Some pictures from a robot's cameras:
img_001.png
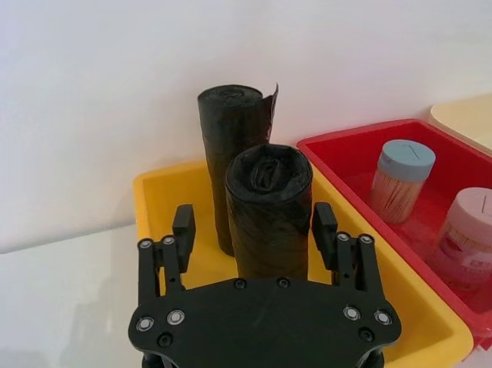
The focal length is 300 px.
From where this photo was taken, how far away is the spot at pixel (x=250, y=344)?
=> 9.1cm.
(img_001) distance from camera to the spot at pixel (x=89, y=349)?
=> 24.3cm.
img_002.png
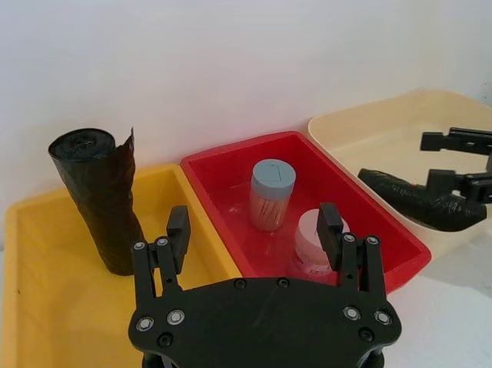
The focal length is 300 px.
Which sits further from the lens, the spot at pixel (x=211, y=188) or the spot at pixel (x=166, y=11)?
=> The spot at pixel (x=211, y=188).
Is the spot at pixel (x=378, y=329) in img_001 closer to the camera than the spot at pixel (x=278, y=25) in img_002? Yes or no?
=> Yes.
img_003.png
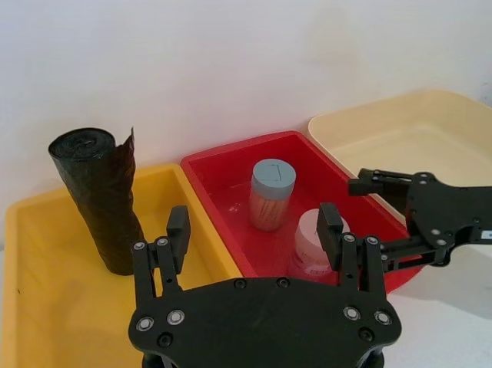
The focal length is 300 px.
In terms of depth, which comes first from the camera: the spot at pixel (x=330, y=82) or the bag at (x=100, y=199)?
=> The bag at (x=100, y=199).
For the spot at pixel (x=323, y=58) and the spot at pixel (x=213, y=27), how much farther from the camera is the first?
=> 9.0cm.
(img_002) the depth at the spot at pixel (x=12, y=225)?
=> 28.9cm.
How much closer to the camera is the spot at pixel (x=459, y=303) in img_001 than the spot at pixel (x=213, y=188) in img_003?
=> 23.5cm.
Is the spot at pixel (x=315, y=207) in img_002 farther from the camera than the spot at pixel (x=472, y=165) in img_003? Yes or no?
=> No.
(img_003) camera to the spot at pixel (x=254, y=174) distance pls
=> 34.5cm.
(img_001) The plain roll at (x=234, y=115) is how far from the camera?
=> 21.0cm.
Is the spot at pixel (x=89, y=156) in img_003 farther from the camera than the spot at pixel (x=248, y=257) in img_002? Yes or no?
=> No.
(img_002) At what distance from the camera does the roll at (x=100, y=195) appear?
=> 24.7cm.
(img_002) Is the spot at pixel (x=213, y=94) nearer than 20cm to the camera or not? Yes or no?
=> No.
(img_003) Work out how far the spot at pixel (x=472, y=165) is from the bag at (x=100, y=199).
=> 58.0cm.
